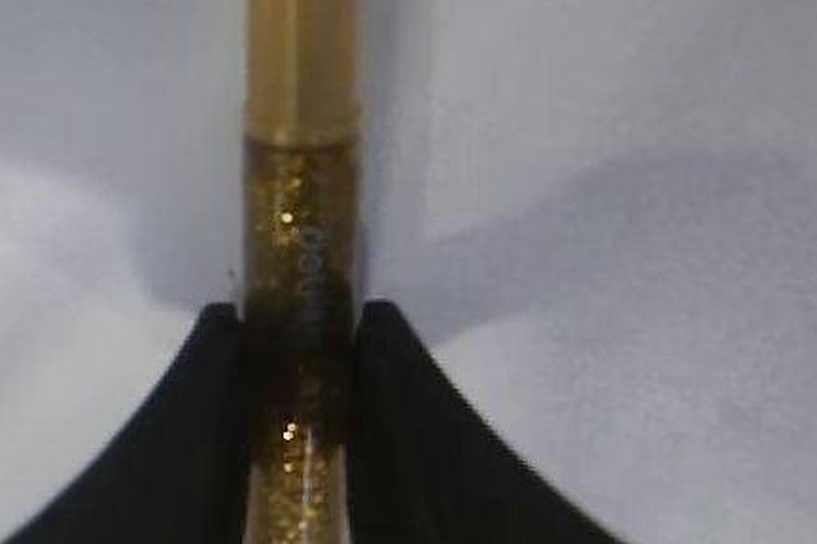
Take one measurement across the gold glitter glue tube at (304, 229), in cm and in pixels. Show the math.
Physical size ≈ 1.3 cm
Edge pixels: (244, 228), (358, 231)
Apparent size = √((358 - 244)² + (231 - 228)²) = 114 px
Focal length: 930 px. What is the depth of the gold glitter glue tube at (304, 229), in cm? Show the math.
Distance = focal length · physical size / apparent size = 930 · 1.3 / 114 = 10.6 cm
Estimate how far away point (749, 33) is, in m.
0.110
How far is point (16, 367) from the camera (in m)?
0.128
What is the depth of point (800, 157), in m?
0.115
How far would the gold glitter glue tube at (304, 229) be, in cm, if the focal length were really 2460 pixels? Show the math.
Distance = focal length · physical size / apparent size = 2460 · 1.3 / 114 = 28.1 cm
